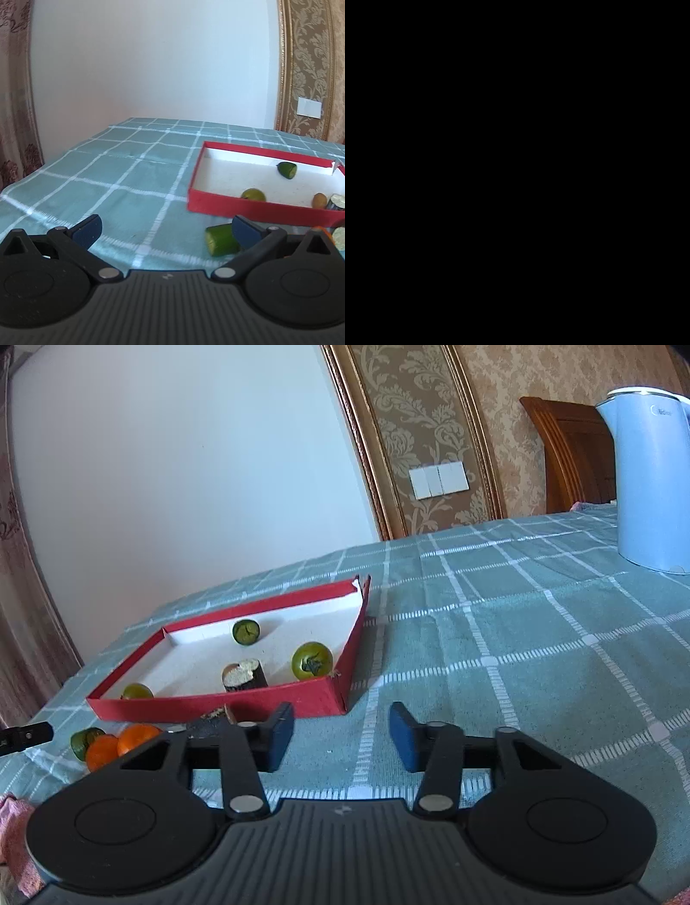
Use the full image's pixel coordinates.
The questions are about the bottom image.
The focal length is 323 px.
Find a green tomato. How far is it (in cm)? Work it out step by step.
Pixel: (311, 661)
Edges: (291, 664), (332, 655)
Span in pixels = sqrt((332 - 291)**2 + (664 - 655)**2) = 42 px
Real span ~ 3.2 cm
Depth = focal length * real span / span in pixels = 323 * 3.2 / 42 = 24.6 cm
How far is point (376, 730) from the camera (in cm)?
19.1
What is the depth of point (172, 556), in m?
0.886
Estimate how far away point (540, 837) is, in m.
0.041
